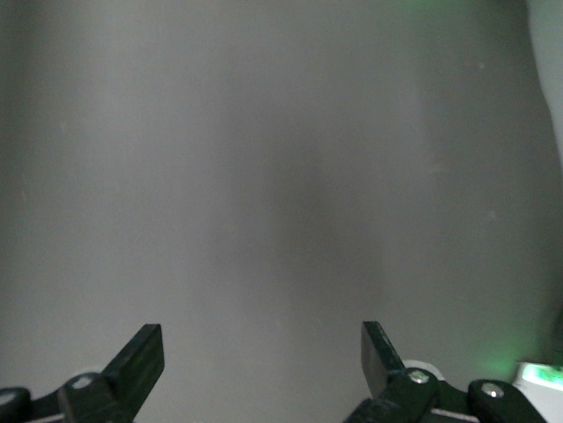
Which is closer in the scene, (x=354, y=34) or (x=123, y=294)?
(x=123, y=294)

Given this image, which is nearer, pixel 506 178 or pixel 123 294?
pixel 123 294

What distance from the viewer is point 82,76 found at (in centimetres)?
48.8

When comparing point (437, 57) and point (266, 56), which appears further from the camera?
point (437, 57)

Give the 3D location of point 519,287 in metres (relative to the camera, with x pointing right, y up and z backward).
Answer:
(0.445, -0.137, -0.639)

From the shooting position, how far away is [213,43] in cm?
55.6

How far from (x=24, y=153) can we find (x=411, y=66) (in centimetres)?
66.8

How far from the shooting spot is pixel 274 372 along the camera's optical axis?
48.8cm

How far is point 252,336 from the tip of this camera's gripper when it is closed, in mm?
345

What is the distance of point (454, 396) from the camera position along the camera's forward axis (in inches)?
4.07

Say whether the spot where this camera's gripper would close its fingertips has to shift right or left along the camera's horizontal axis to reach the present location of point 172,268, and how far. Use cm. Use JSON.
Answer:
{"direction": "left", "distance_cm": 14.5}

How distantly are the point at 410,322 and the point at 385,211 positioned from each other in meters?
0.189

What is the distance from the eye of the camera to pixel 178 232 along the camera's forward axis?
1.597 feet

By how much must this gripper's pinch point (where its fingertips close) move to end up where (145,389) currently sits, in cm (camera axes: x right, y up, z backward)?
(-4.5, -0.6, 3.1)

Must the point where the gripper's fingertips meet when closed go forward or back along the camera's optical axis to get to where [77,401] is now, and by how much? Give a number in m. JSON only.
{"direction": "back", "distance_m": 0.069}

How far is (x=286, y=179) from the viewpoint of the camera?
548mm

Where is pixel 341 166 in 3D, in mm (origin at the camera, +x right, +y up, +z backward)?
(98, 82, -581)

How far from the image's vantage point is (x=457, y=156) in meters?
0.655

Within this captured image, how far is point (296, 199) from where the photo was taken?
54.7 cm

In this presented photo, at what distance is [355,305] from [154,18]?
556 millimetres

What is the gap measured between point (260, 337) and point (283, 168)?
261 mm

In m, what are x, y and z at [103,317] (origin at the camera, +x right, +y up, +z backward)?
(-0.236, -0.133, -0.440)

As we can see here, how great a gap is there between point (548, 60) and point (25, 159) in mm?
1019

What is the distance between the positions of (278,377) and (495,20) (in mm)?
869

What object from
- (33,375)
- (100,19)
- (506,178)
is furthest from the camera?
(506,178)

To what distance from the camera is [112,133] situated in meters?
0.486

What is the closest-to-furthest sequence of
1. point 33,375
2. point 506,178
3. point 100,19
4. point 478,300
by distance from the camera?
point 33,375
point 100,19
point 478,300
point 506,178
